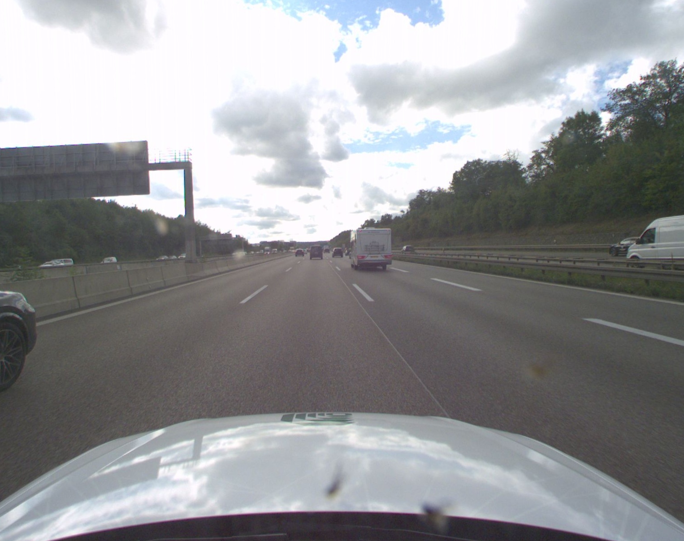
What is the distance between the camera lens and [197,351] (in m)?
6.42

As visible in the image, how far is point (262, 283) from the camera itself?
759 inches

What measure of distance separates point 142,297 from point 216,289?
3191 millimetres

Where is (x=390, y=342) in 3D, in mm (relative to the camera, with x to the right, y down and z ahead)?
(722, 1130, 7108)

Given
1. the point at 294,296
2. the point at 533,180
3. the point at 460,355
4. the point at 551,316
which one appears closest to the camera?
the point at 460,355

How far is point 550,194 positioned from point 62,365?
196 feet

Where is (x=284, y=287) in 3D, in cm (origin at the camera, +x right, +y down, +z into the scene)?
(-234, 64, 1699)

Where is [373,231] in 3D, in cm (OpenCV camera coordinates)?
(181, -243, 2746)

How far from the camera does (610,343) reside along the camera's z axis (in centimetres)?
686

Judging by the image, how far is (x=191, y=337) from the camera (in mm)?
7472

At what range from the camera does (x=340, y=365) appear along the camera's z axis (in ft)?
18.7

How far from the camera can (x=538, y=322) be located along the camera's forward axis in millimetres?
8669

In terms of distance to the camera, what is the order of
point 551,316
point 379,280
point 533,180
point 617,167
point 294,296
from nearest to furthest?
point 551,316 < point 294,296 < point 379,280 < point 617,167 < point 533,180

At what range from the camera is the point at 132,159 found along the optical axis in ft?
101

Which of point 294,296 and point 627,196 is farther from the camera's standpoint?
point 627,196

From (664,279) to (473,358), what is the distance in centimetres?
976

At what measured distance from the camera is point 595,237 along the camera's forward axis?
4510 centimetres

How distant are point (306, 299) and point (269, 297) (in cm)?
145

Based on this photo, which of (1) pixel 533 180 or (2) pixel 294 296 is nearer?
(2) pixel 294 296

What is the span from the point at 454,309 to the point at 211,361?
6383 mm

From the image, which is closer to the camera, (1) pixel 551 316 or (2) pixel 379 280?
(1) pixel 551 316

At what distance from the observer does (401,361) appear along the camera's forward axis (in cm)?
584

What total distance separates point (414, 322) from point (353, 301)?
3.88 meters
